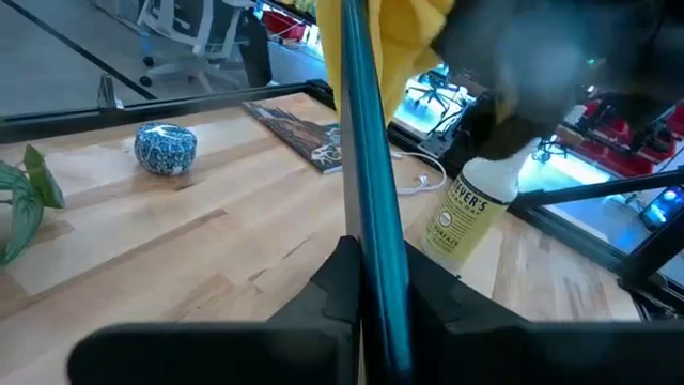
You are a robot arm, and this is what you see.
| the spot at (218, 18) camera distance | 93 in |
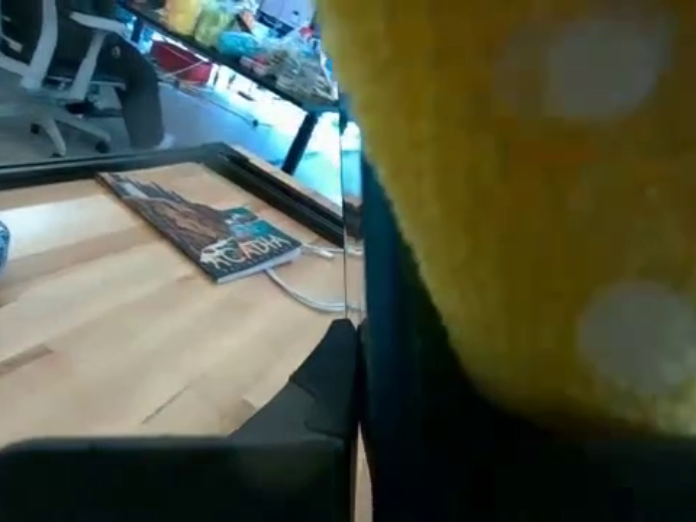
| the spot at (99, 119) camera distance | 106 in |
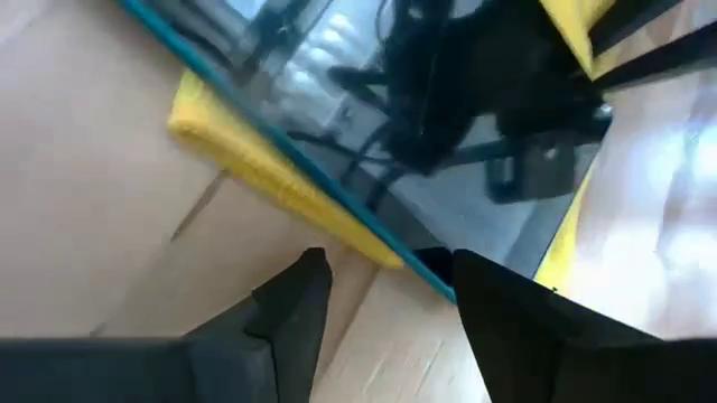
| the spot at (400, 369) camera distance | 4 in |
